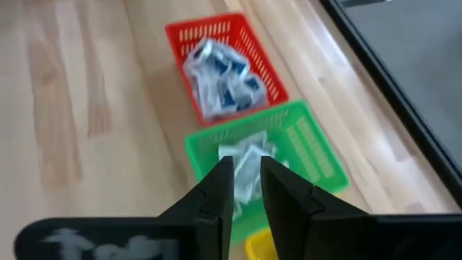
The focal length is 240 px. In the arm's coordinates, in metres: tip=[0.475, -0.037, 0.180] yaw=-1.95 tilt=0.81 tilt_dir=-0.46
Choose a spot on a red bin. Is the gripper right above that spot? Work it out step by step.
Red bin: pixel (217, 75)
Spot straight below the gripper: (225, 213)
Error right in the picture ≈ -0.015 m
Error up in the picture ≈ 0.157 m
Picture right, in the arm's axes = (cos(yaw), sin(yaw)) = (cos(-1.95), sin(-1.95)) = (-0.370, -0.929)
Picture up, in the arm's axes = (-sin(yaw), cos(yaw)) = (0.929, -0.370)
Move = error right · picture right + error up · picture up = -0.015 · (-0.370, -0.929) + 0.157 · (0.929, -0.370) = (0.151, -0.044) m
New position = tip + move = (0.475, -0.037) + (0.151, -0.044) = (0.626, -0.081) m
Distance to move = √(0.151² + (-0.044)²) = 0.157 m
Lined up (within 0.02 m)? 0.157 ≥ 0.02, so no
